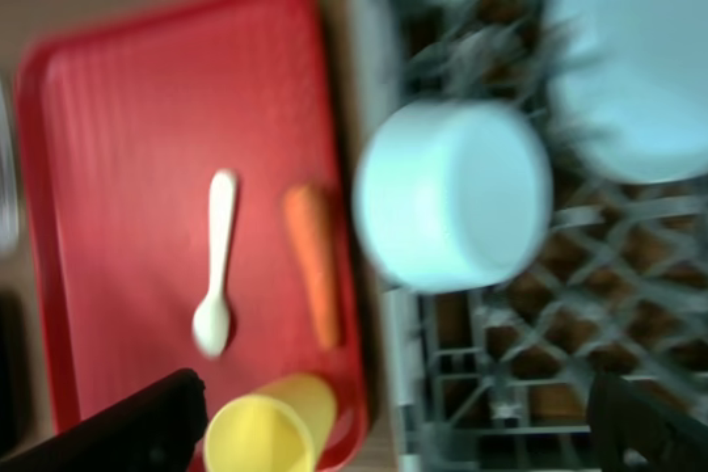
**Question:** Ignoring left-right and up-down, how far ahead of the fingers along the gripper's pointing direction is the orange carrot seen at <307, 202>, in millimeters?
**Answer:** That'd be 227mm.

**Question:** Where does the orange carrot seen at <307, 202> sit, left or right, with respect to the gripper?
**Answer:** Easy: left.

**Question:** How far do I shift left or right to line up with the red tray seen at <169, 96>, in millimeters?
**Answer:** I'd say 203mm to the left.

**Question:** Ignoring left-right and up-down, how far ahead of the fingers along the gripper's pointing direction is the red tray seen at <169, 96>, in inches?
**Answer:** Estimated 12.6in.

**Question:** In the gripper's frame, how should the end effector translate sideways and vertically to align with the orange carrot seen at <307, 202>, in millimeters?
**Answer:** Move the gripper 66mm to the left and 39mm down.

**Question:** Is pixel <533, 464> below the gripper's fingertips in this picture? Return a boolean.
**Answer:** True.

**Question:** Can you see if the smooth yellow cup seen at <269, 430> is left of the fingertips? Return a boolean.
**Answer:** true

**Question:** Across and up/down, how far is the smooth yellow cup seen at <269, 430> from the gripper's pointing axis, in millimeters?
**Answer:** It's 99mm to the left and 206mm down.

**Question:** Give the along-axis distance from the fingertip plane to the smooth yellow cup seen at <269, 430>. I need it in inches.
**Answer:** 6.5in in the pointing direction.

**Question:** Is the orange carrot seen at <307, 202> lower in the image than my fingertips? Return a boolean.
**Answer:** False.

